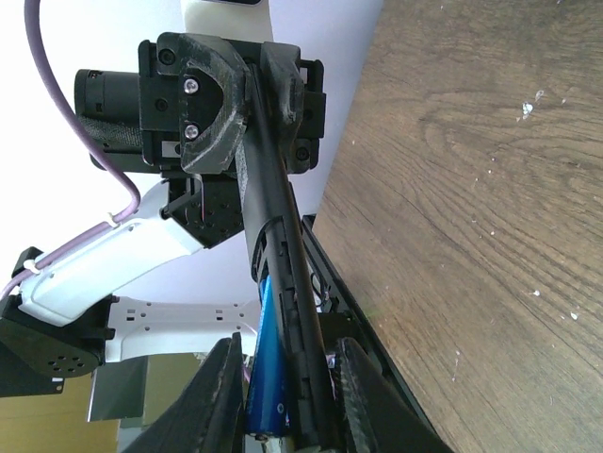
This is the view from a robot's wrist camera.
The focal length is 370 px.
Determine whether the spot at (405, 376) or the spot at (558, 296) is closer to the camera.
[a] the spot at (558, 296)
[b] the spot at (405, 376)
a
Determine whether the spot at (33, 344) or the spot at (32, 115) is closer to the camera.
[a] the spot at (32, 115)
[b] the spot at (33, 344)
b
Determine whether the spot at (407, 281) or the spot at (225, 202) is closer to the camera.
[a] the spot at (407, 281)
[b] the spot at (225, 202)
b
